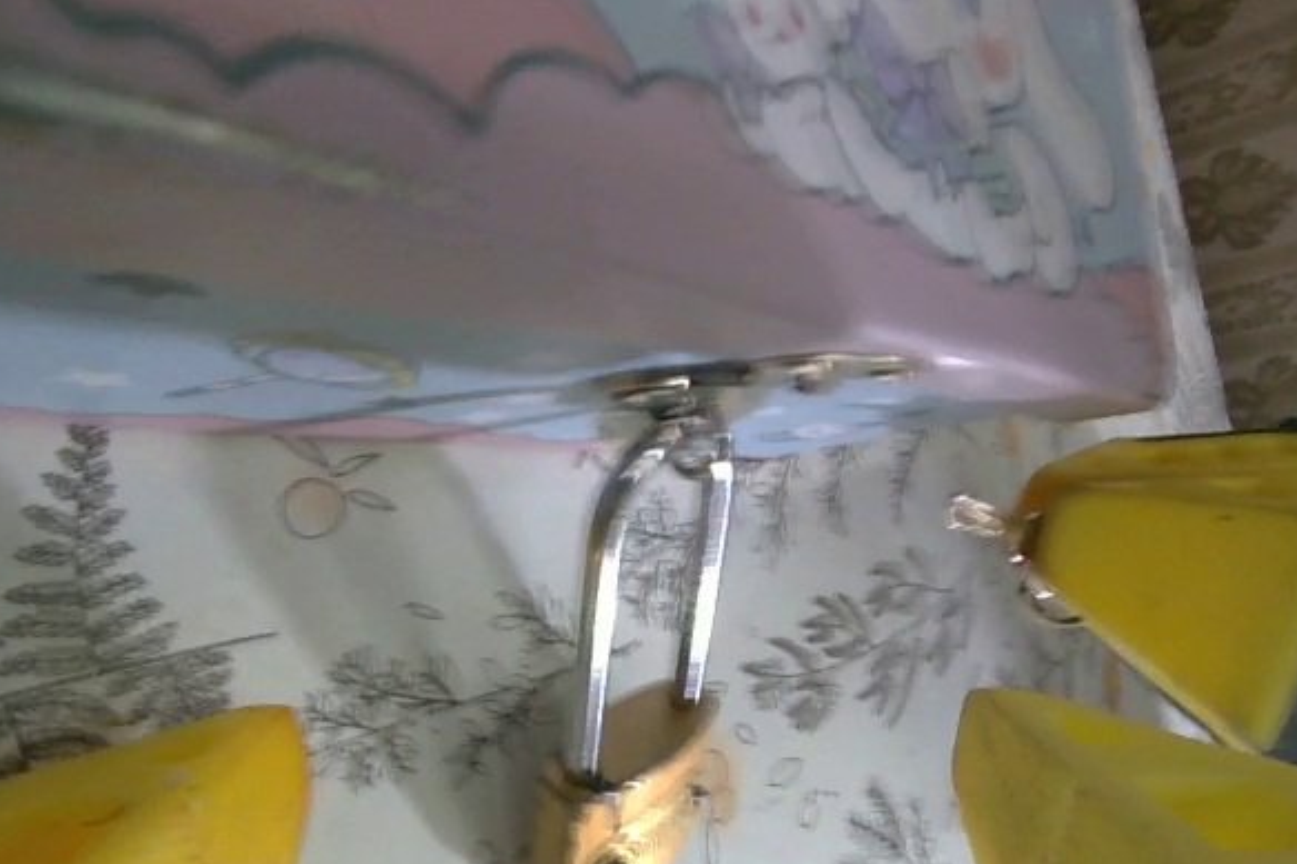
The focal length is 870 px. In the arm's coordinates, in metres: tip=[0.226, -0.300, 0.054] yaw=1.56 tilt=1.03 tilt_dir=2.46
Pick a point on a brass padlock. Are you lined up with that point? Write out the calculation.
Brass padlock: pixel (620, 796)
Going straight down, the gripper lands at: (439, 731)
Error right in the image ≈ 0.014 m
Error up in the image ≈ -0.008 m
Image right, in the arm's axes = (cos(yaw), sin(yaw)) = (cos(1.56), sin(1.56)) = (0.011, 1.000)
Image up, in the arm's axes = (-sin(yaw), cos(yaw)) = (-1.000, 0.011)
Move = error right × image right + error up × image up = 0.014 × (0.011, 1.000) + (-0.008) × (-1.000, 0.011) = (0.008, 0.014) m
New position = tip + move = (0.226, -0.300) + (0.008, 0.014) = (0.234, -0.286) m
Distance to move = √(0.008² + 0.014²) = 0.016 m
Lined up (within 0.02 m)? 0.016 < 0.02, so yes
